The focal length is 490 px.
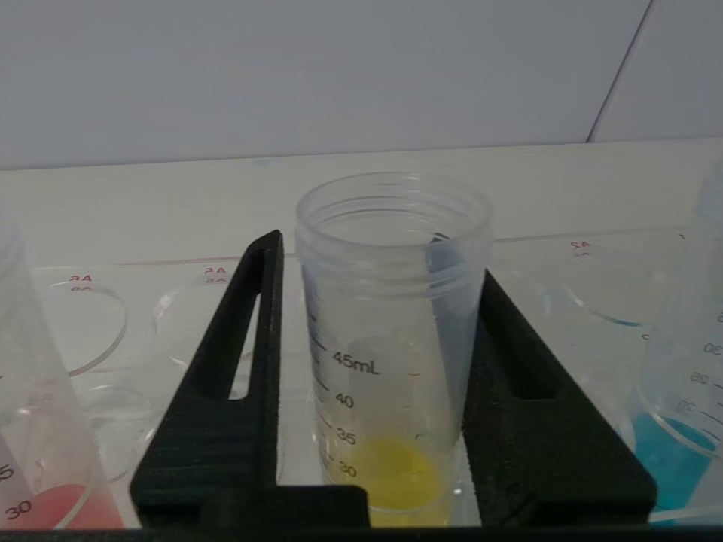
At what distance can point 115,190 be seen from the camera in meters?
0.34

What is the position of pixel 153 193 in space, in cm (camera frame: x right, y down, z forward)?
(-15.3, -5.7, 34.3)

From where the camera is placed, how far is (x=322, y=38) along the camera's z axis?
33.8 cm

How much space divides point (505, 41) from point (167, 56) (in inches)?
9.62

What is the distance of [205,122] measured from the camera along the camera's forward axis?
1.201ft

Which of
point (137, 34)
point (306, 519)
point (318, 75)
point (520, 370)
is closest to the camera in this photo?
point (306, 519)

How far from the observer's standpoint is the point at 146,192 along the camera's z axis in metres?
0.34

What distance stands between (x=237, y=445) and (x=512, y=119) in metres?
0.40

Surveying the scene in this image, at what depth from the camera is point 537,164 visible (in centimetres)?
40.0

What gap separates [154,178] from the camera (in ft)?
1.17

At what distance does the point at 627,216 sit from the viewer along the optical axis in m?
0.35

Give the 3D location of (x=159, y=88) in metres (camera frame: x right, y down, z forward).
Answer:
(-0.148, -0.134, 0.341)

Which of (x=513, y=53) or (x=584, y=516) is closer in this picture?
(x=584, y=516)

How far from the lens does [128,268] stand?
0.29 m

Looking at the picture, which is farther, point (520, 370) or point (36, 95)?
point (36, 95)

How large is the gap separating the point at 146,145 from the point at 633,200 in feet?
1.21

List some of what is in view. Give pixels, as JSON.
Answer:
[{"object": "yellow-pigment tube", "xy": [396, 354]}]

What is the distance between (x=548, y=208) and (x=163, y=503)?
0.34 metres
